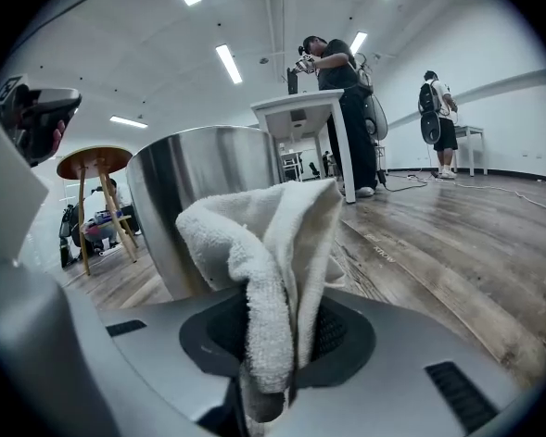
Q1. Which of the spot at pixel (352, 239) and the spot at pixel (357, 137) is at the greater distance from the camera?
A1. spot at pixel (357, 137)

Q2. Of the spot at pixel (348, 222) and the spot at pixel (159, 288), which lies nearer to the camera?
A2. spot at pixel (159, 288)

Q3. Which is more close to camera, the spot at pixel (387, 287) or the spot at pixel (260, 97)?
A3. spot at pixel (387, 287)

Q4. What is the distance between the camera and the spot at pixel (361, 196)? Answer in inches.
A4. 39.9

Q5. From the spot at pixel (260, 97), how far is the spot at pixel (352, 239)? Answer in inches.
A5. 195.2

